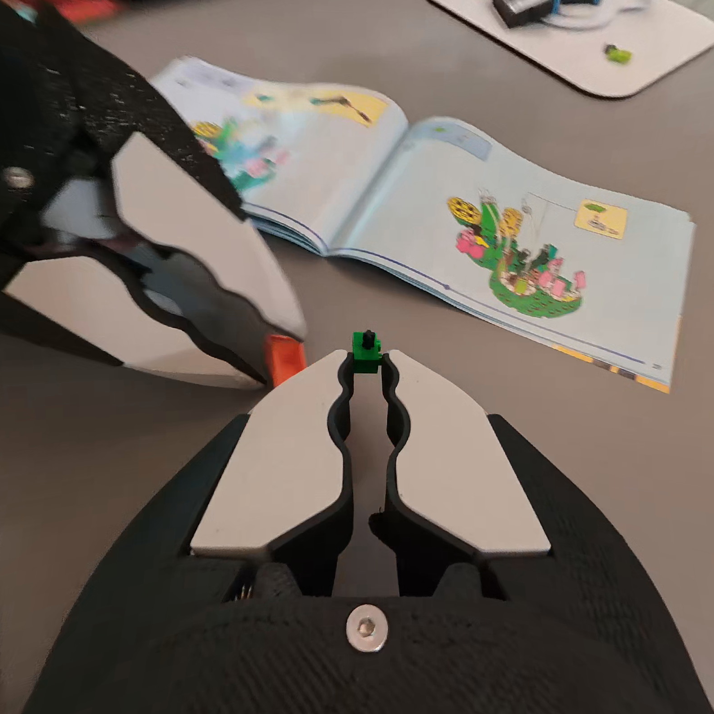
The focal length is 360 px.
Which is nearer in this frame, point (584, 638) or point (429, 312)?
point (584, 638)

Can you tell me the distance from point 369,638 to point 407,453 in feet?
0.123

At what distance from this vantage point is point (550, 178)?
240 millimetres

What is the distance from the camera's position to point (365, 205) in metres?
0.227

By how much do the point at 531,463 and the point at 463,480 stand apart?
0.67 inches

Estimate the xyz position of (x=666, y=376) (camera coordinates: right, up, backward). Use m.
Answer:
(0.157, -0.011, -0.176)

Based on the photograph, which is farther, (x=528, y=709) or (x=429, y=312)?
(x=429, y=312)

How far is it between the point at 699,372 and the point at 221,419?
9.43 inches

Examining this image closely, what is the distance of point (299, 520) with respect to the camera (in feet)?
0.221

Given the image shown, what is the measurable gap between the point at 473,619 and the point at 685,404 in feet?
0.622

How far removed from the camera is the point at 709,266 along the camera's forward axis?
20.6 cm

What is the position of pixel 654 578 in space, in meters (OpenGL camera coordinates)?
(0.121, -0.090, -0.136)

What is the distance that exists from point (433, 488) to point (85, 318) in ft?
0.442

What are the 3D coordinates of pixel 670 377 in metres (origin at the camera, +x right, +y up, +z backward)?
(0.159, -0.011, -0.175)

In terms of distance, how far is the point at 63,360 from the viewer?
0.189 meters

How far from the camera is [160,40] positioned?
0.325 m

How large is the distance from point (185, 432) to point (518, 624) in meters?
0.160

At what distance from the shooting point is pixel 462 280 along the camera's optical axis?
0.656 ft

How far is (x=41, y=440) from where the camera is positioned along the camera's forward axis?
0.171m

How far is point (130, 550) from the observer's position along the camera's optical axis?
0.063 meters
